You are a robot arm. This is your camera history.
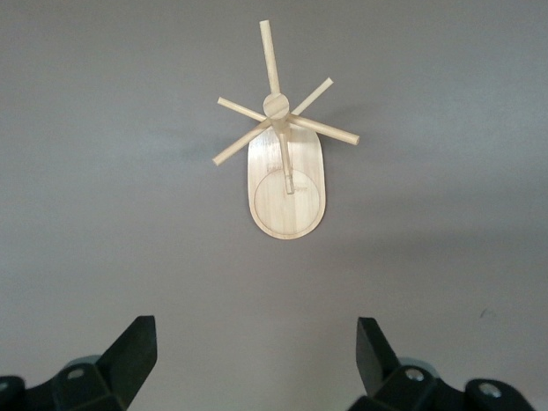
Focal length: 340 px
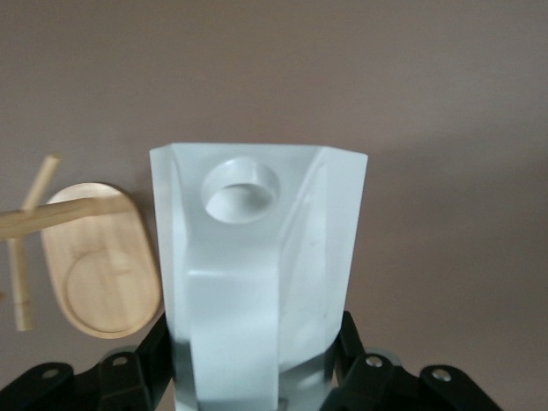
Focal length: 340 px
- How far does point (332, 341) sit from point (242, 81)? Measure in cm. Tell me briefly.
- 38.8 cm or so.
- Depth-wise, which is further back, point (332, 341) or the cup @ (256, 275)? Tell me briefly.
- Point (332, 341), by depth.
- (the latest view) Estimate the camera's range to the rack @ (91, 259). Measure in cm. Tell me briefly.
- Close to 46.4 cm.
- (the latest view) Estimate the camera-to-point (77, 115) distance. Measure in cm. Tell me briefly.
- 45.2 cm from the camera.
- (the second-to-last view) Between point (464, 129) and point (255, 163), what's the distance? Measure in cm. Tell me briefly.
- About 37.4 cm, straight-line.
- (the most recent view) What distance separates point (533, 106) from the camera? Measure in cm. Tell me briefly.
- Its depth is about 48.1 cm.
